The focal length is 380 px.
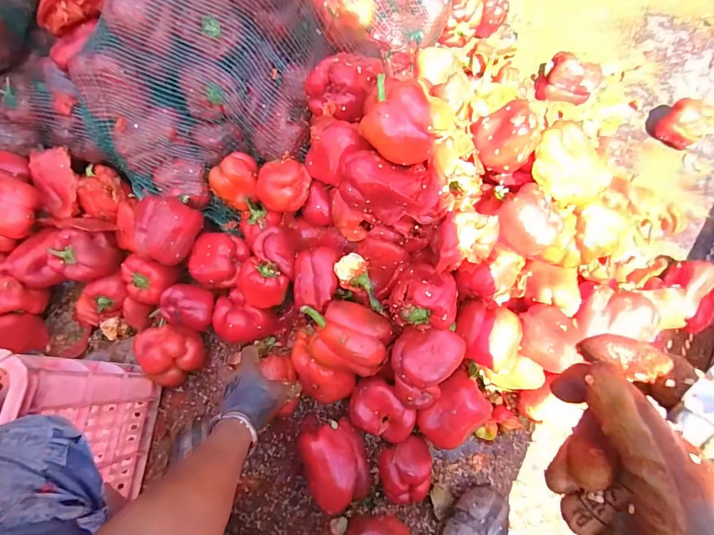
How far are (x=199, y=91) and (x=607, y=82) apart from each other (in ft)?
2.773

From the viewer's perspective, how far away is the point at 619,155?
0.782 m

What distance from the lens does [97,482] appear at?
1.050 feet

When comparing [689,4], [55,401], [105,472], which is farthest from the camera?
[689,4]

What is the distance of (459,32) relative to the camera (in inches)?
32.85

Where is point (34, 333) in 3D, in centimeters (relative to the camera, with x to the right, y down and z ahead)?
(-53.1, 10.9, 62.9)

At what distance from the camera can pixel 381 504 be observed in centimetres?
59.5

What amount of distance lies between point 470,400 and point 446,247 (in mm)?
240

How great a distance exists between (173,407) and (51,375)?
0.824 ft

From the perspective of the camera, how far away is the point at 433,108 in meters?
0.462

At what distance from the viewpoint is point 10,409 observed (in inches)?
14.39

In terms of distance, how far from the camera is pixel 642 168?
0.786 m

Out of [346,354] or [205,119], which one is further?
[205,119]

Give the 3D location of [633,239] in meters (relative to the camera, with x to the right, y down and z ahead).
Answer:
(0.479, -0.049, 0.661)

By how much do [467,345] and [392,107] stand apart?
32.2cm

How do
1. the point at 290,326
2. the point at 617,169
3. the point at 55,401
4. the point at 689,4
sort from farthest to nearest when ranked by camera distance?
the point at 689,4 > the point at 617,169 > the point at 290,326 > the point at 55,401

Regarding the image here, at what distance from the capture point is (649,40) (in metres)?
0.883

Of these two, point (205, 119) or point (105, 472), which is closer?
point (105, 472)

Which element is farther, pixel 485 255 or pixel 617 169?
pixel 617 169

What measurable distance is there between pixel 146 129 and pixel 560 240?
62.5 cm

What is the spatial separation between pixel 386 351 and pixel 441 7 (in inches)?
26.27

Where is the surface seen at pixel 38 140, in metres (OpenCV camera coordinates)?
(-0.559, -0.224, 0.671)

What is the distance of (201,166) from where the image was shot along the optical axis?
0.627 metres
